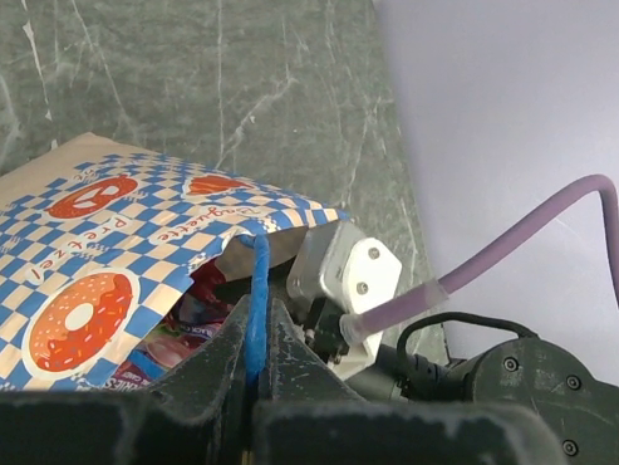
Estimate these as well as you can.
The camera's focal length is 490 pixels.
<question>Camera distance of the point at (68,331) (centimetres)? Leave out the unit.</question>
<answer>18.8</answer>
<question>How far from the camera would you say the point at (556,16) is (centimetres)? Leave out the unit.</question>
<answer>74.5</answer>
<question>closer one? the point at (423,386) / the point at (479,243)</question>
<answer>point at (423,386)</answer>
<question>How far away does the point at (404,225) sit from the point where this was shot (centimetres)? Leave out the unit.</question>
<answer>86.5</answer>
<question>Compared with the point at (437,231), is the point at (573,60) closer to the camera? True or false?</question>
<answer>True</answer>
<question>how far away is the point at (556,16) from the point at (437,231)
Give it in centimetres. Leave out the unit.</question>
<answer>38.8</answer>
